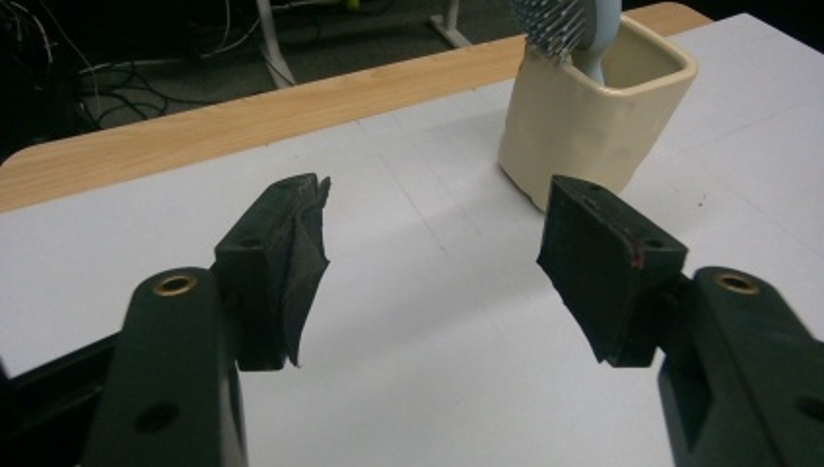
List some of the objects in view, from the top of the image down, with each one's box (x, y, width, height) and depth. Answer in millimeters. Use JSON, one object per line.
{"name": "beige square cup", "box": [498, 16, 200, 194], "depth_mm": 248}
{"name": "black cable", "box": [82, 62, 138, 55], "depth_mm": 1482}

